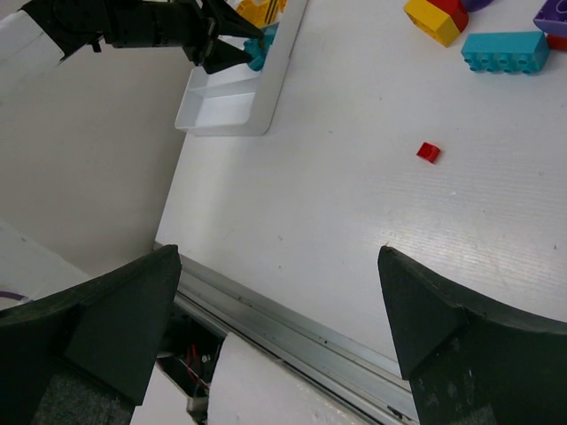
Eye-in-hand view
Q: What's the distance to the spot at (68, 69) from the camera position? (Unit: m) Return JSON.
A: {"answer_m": 0.667}
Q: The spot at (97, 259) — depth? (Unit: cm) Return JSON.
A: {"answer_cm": 74.2}
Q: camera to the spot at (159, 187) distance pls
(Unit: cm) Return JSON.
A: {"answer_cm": 81.1}
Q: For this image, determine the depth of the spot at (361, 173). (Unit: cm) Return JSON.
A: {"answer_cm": 41.3}
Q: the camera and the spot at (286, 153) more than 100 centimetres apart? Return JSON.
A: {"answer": false}
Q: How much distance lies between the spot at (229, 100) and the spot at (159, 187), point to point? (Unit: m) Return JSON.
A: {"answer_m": 0.281}
